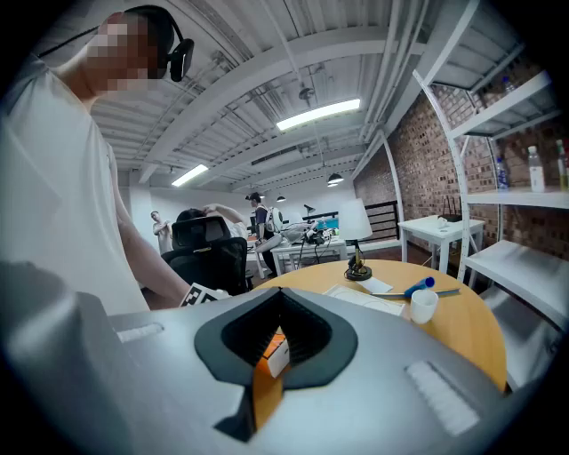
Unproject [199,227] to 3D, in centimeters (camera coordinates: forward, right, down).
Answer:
(61.5, -43.2, 1.4)

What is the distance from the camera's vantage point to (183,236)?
57.8 centimetres

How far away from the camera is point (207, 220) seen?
65.0cm

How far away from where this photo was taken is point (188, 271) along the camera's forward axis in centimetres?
54.6

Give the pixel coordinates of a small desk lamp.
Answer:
[358, 265]

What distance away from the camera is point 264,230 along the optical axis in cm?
227.4

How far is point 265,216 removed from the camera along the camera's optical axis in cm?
230.9

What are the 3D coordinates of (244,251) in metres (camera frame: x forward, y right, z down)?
(0.789, -0.248, 0.169)

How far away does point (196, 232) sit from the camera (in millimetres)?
600

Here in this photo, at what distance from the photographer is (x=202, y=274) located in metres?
0.596

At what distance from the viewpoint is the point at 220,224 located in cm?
71.8
